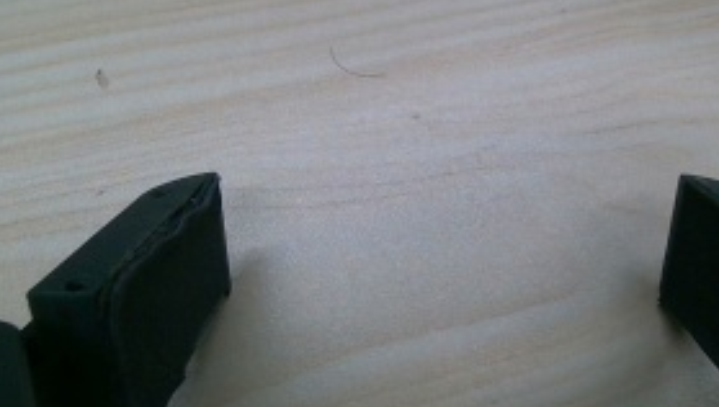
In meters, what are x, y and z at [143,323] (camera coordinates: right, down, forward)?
(-0.025, 0.014, 0.068)

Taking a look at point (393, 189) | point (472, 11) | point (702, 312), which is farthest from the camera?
point (472, 11)

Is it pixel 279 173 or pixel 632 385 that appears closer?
pixel 632 385

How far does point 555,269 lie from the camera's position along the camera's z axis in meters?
0.099

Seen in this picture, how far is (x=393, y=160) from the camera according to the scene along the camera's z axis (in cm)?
11.2

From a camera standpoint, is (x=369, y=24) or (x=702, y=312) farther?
(x=369, y=24)

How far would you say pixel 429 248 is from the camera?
10.2cm

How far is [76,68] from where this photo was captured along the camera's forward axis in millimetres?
127

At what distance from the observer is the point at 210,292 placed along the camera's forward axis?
3.43 inches

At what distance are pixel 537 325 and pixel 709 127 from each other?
0.059 meters

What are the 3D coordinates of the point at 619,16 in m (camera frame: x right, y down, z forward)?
(0.062, -0.044, 0.126)

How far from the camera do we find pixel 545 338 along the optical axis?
0.094 metres

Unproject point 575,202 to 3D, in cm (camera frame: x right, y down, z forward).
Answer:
(4.2, 0.0, 10.5)

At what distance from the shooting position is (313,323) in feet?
0.320

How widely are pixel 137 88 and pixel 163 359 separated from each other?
71mm

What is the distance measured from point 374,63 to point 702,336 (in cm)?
8.2

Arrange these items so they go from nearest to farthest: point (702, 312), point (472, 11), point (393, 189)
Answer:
1. point (702, 312)
2. point (393, 189)
3. point (472, 11)

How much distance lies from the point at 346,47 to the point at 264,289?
0.058m

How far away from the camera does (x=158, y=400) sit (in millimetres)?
72

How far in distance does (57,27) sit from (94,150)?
3.8cm

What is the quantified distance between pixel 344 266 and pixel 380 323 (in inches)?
0.48

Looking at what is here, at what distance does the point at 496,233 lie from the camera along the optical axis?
0.338 ft
